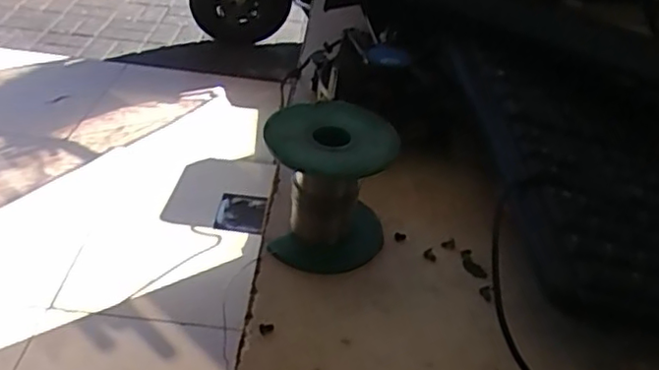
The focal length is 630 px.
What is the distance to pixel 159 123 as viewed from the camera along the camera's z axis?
1725 mm

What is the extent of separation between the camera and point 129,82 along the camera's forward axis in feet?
6.086

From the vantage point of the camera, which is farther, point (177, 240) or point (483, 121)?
point (177, 240)

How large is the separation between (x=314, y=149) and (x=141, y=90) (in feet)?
5.284

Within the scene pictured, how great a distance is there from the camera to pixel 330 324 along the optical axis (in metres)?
0.309

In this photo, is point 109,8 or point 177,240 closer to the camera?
point 177,240

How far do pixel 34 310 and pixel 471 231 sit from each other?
1.090 meters

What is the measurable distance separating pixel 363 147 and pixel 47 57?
1784 mm

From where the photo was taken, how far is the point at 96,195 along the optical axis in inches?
56.09

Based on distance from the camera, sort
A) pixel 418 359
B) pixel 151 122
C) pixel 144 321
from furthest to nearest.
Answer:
1. pixel 151 122
2. pixel 144 321
3. pixel 418 359

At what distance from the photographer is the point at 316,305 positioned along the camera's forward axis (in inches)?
12.50

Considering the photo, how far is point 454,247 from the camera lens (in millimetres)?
357

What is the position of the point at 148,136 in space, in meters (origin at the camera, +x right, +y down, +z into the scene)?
(-0.480, -0.129, 1.667)

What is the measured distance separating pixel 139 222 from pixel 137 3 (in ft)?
3.710

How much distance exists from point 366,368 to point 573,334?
109 millimetres

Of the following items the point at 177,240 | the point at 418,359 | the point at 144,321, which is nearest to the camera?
the point at 418,359

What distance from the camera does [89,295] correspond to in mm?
1226

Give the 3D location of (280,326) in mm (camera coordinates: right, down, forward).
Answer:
(-23, 68, 304)

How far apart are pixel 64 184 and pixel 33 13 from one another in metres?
0.934

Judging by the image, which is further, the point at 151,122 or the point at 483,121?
the point at 151,122

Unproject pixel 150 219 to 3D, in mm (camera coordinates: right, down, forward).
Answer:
(-398, 78, 1404)

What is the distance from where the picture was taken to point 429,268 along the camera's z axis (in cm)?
34.7

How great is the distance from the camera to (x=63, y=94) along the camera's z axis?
171.9 centimetres
